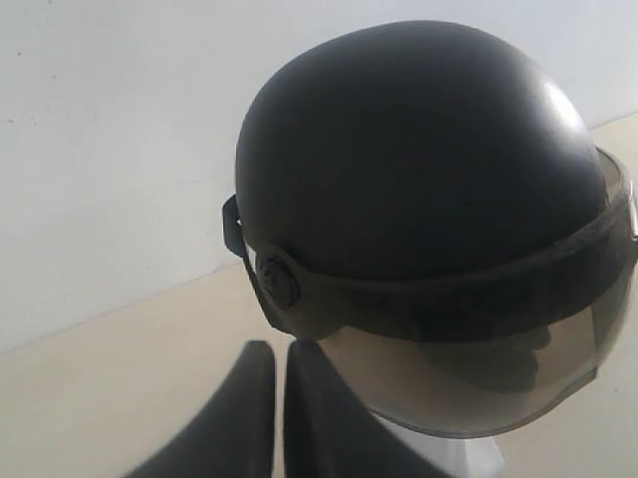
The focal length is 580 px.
> To aim at the helmet at x=414, y=165, where should the TCP go, across and up or down?
A: 5.2 cm to the right, 2.4 cm down B: 5.2 cm to the left, 2.4 cm up C: 5.2 cm to the right, 2.4 cm up D: 5.2 cm to the left, 2.4 cm down
C: 5.2 cm to the right, 2.4 cm up
> How far away does the helmet at x=414, y=165 sit from the point where this was shot?
A: 23.7 cm B: 11.6 cm
A: 23.7 cm
